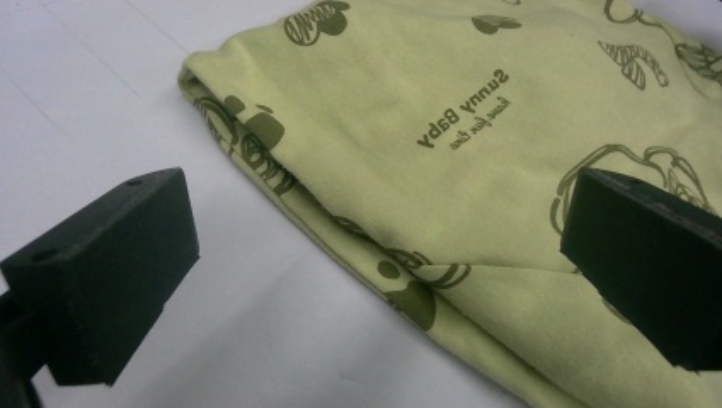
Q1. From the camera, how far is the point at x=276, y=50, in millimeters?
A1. 152 millimeters, roughly.

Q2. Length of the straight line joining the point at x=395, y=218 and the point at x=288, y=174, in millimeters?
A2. Around 44 millimeters.

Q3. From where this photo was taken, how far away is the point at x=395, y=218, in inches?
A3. Somewhere near 4.9 inches.

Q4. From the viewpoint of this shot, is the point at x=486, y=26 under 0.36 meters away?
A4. Yes

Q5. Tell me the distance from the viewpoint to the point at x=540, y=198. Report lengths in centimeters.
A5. 13.6 centimeters.

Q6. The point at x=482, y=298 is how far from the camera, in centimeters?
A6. Somewhere near 11.5 centimeters.

